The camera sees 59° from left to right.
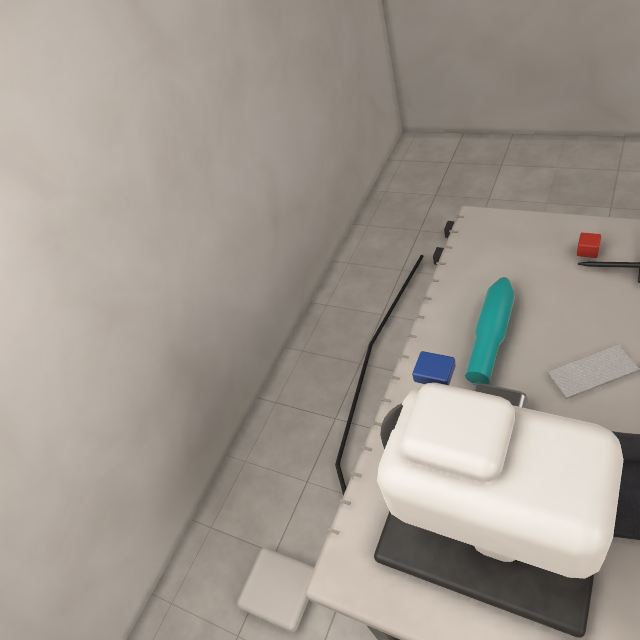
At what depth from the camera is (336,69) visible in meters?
2.796

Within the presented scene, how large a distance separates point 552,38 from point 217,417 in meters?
2.518

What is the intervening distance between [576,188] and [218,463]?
7.483 ft

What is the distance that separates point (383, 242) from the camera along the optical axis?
3.104 metres

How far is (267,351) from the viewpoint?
265.4cm

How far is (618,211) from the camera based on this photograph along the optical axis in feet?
9.274

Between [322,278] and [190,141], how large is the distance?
1239 mm

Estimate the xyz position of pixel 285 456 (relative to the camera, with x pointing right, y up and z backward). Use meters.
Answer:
(-0.146, -0.578, -2.414)

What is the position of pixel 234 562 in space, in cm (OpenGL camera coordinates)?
(-32.6, -92.6, -217.8)

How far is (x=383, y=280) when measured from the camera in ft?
9.592

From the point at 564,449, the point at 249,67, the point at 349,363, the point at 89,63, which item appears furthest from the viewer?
the point at 349,363

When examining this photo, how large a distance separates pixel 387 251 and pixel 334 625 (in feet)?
5.960

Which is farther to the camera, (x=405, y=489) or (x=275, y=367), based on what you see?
(x=275, y=367)

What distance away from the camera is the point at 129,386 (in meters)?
1.891

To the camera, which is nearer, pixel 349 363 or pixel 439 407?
pixel 439 407

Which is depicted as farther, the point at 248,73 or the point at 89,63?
the point at 248,73

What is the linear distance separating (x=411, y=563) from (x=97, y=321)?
112.7 cm

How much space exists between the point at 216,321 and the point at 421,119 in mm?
2127

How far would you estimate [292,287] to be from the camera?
9.071 feet

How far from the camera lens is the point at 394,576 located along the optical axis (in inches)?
49.71

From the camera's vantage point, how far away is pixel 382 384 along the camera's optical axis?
8.280ft

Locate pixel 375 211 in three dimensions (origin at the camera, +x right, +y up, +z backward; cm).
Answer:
(32.0, 62.5, -328.6)

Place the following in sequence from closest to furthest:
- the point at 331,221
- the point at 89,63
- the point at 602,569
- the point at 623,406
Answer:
the point at 602,569
the point at 623,406
the point at 89,63
the point at 331,221
